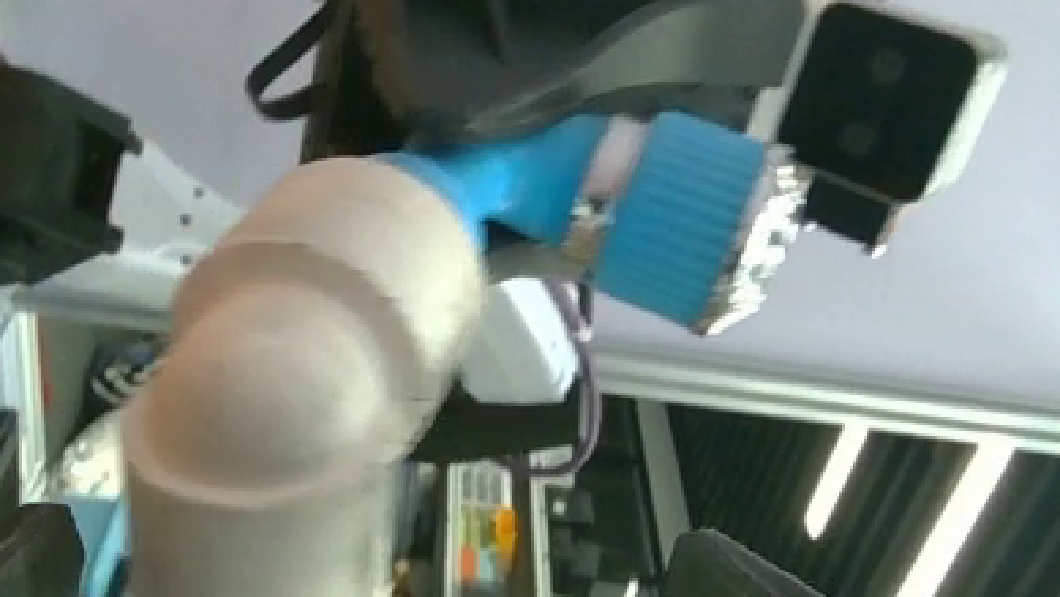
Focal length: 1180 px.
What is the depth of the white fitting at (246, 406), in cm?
13.6
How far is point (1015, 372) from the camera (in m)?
0.89
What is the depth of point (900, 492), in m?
3.89
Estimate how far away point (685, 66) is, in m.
0.25
